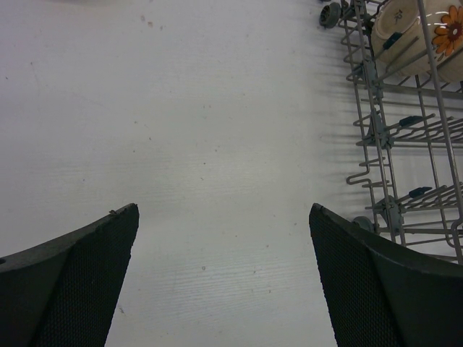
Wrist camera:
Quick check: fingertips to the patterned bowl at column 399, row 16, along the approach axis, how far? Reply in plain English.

Projected onto the approach axis, the distance from the fingertips to the patterned bowl at column 399, row 16 comes to 30.6 centimeters.

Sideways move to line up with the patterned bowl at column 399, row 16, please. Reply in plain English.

With respect to the gripper tips, the lateral displacement of the patterned bowl at column 399, row 16 is 21.9 centimeters right.

